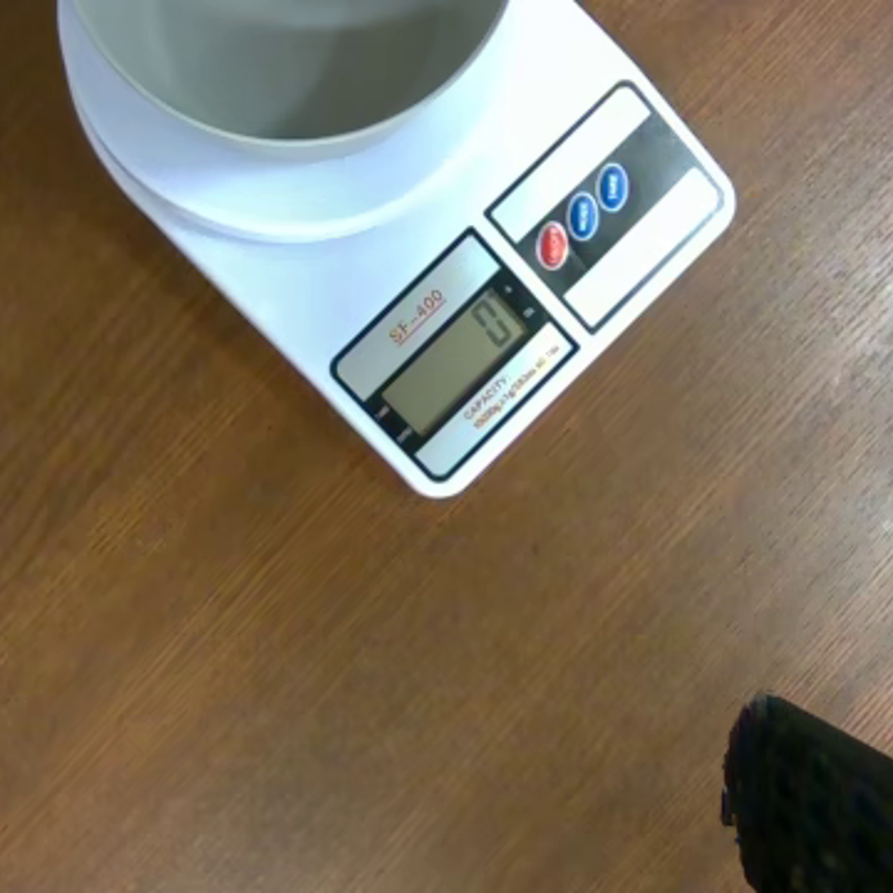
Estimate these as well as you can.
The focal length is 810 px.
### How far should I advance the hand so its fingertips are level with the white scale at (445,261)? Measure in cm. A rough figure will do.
20

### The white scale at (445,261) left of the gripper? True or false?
False

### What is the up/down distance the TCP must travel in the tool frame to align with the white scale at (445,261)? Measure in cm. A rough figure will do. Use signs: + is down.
-1

